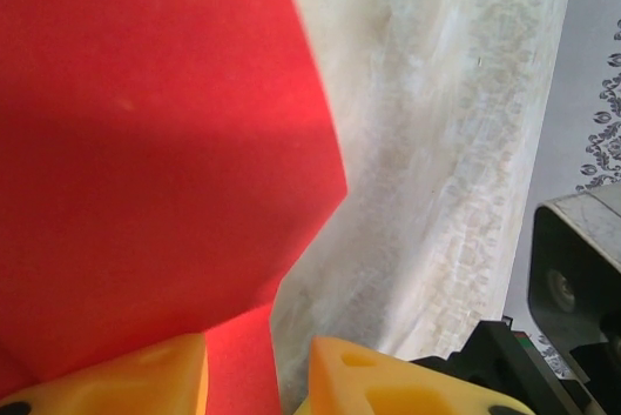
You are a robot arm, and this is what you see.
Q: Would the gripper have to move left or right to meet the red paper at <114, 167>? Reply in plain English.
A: left
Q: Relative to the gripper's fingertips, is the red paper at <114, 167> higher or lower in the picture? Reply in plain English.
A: The red paper at <114, 167> is higher in the picture.
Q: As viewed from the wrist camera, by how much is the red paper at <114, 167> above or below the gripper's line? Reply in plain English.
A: Target offset 0.044 m up.
